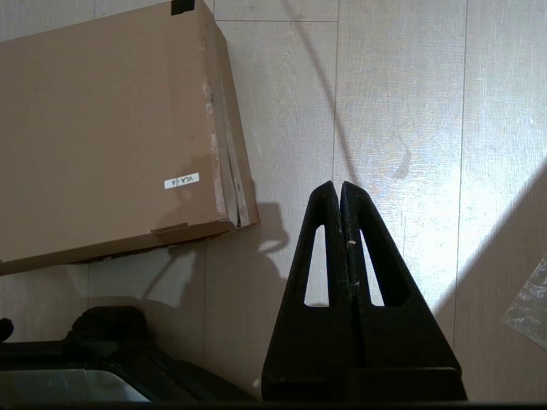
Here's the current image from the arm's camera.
- Would you say the surface at x=155, y=125 is behind the surface at x=476, y=64, depth-wise, from the camera's view? Write 1 for yes and 0 for no.
- 0
- The surface at x=155, y=125 from the surface at x=319, y=79, distance?
- 28.9 cm
- I want to know how far the surface at x=211, y=173 is from the surface at x=476, y=64.
- 47.0 cm
- Where along the depth axis is the surface at x=125, y=121, counting from the camera?
- 48.6 cm
